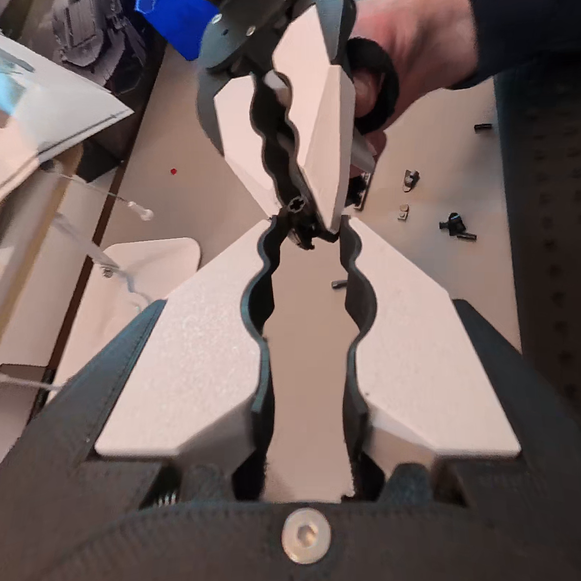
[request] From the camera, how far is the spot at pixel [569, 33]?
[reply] ~27.2 centimetres
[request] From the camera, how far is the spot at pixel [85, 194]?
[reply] ~60.6 centimetres
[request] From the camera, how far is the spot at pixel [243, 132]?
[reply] ~16.9 centimetres
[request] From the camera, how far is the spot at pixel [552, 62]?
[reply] ~32.9 centimetres
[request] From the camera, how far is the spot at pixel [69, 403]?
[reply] ~7.4 centimetres
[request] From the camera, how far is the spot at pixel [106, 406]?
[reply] ~7.3 centimetres
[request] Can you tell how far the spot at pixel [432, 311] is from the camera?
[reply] ~8.9 centimetres
